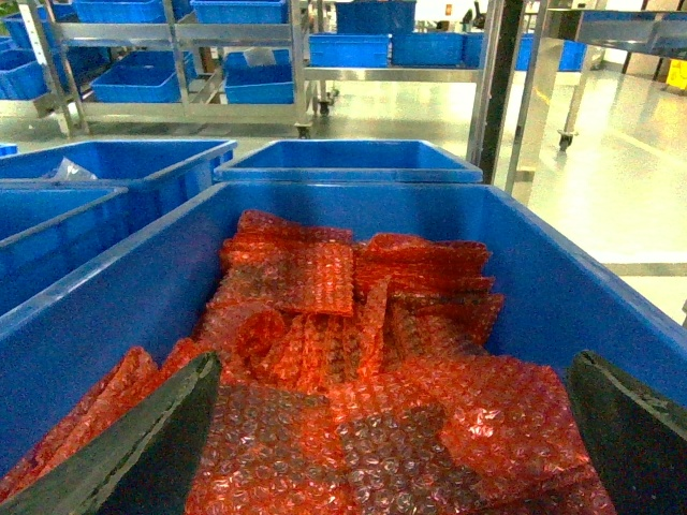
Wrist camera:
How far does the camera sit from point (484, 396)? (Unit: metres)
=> 0.26 m.
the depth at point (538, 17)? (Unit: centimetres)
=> 70 cm.
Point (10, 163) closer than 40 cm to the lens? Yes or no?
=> No.
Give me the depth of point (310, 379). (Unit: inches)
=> 12 in.
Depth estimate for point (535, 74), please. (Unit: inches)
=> 29 in.
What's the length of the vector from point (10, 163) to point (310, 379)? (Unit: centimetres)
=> 79 cm.
